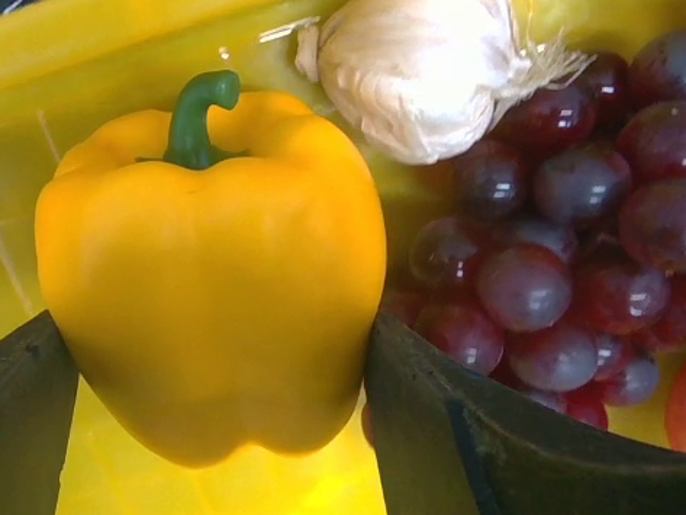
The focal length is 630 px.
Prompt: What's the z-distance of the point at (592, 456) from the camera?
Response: I'd estimate 72 mm.

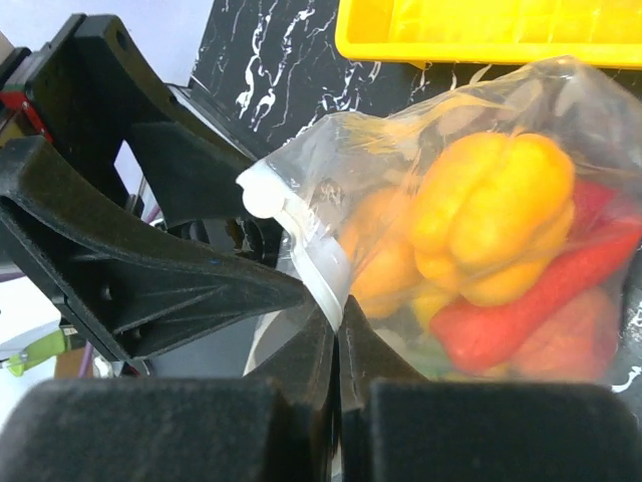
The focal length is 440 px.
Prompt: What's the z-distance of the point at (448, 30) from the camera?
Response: I'd estimate 364 mm.

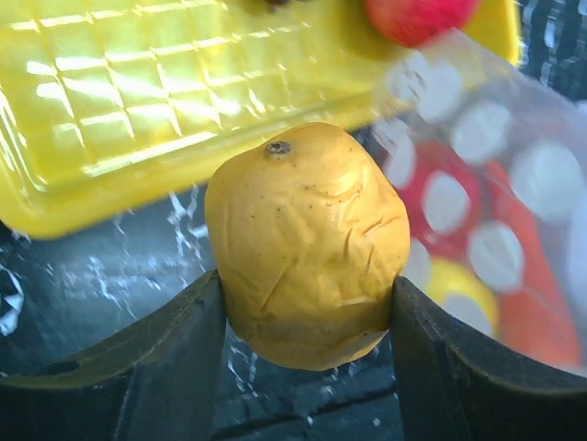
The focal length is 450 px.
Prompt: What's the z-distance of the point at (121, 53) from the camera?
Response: I'd estimate 265 mm.

